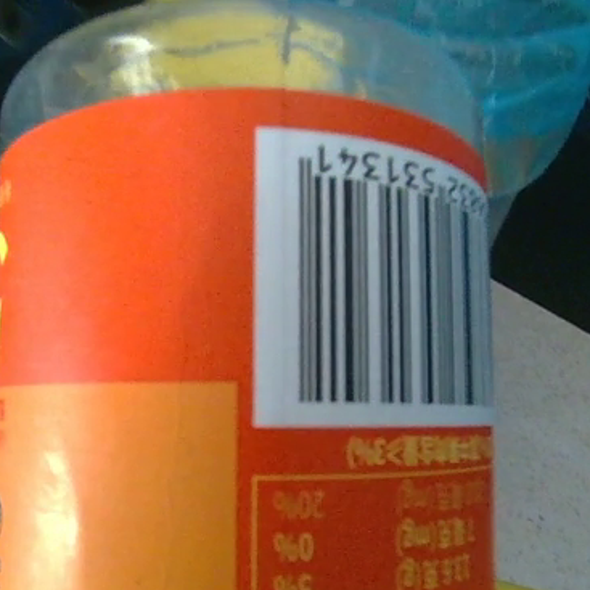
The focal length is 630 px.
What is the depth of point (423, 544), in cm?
5.8
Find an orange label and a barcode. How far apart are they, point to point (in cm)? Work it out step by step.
Orange label: pixel (243, 475), depth: about 5.3 cm
Barcode: pixel (372, 229), depth: about 5.8 cm
Gap across the image: about 2.5 cm
Depth gap = 5.8 - 5.3 = 0.5 cm
Straight-line distance = sqrt(gap across the image^2 + depth gap^2) = sqrt(2.5^2 + 0.5^2) = 2.5 cm
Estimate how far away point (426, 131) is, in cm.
6.1
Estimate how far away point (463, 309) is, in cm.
6.3
